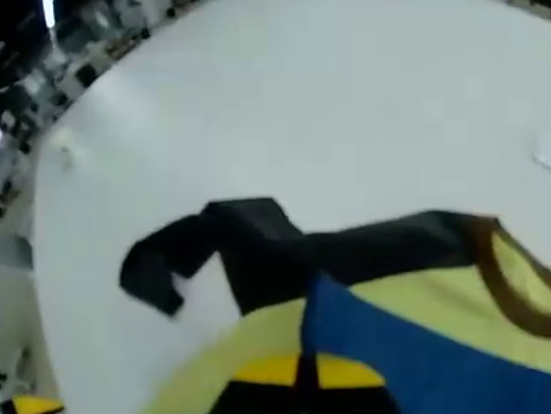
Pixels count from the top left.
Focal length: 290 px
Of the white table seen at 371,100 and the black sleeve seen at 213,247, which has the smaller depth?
The black sleeve
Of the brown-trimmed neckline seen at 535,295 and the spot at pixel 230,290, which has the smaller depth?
The brown-trimmed neckline seen at 535,295
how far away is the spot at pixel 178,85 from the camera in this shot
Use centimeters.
About 57.4 cm
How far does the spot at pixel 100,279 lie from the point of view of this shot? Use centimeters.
About 31.6 cm
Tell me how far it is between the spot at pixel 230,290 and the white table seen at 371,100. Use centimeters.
About 27.7 cm
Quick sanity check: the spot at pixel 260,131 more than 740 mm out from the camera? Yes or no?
No
